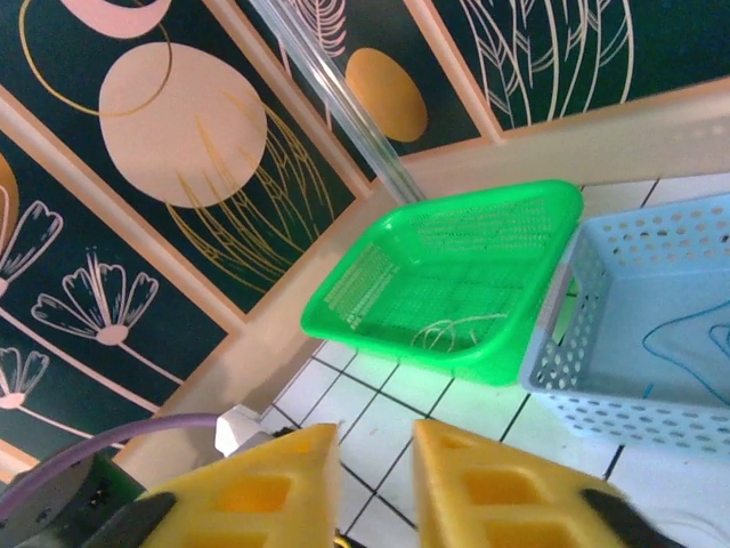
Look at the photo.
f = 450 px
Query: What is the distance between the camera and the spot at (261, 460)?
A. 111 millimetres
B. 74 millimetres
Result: B
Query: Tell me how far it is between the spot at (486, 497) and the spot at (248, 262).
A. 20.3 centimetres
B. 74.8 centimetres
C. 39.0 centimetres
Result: B
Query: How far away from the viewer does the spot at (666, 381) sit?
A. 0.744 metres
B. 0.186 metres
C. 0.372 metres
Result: C
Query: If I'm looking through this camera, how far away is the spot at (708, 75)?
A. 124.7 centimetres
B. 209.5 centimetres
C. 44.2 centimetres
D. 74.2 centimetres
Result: C
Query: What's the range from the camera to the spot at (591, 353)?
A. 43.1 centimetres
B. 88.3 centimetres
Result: A
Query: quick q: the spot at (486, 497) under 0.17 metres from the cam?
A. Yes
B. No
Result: A
